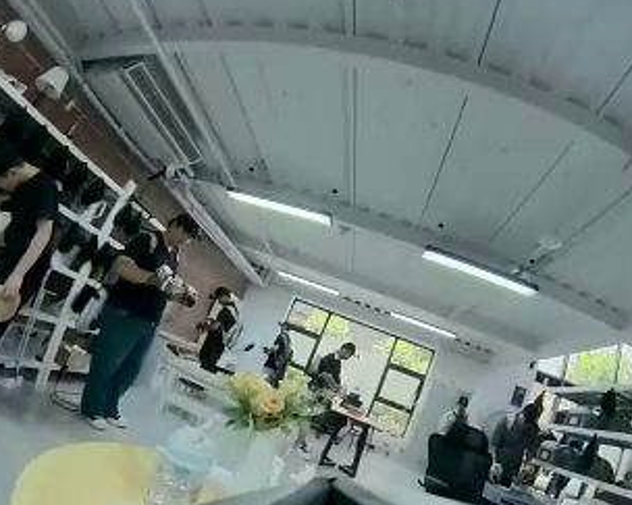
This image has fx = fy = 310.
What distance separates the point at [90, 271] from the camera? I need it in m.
2.53 m.
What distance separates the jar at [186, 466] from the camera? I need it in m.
0.41 m.
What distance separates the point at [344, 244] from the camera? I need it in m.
4.43 m.
